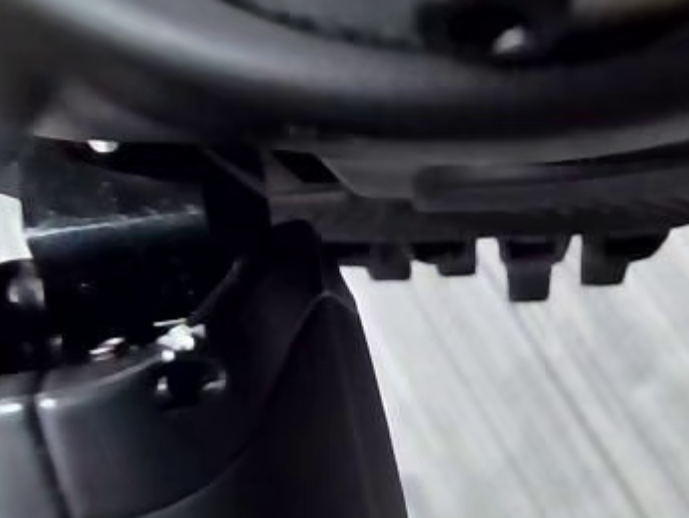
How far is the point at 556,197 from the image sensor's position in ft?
0.22

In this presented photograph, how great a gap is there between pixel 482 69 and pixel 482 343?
0.69 metres

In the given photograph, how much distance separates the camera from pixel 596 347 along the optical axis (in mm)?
629

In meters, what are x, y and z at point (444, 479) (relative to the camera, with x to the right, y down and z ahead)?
(0.131, 0.292, 0.769)

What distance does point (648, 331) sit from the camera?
592 millimetres

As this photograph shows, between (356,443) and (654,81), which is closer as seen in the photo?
(654,81)

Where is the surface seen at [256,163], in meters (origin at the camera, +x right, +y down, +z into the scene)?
(-0.009, -0.009, 0.064)

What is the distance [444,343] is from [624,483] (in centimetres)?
26.6

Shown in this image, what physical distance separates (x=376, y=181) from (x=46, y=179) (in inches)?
1.26

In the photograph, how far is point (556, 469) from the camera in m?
0.67

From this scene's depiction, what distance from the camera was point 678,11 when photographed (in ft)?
0.15

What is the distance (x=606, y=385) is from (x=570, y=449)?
0.09 m

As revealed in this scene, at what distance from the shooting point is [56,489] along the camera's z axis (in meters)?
0.05

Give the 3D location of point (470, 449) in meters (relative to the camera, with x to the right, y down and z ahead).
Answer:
(0.160, 0.243, 0.742)

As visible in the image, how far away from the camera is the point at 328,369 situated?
6.8cm

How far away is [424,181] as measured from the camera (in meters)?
0.06

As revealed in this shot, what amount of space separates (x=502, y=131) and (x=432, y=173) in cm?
1.0

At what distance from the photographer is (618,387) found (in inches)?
24.24

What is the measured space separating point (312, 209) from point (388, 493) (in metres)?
0.04
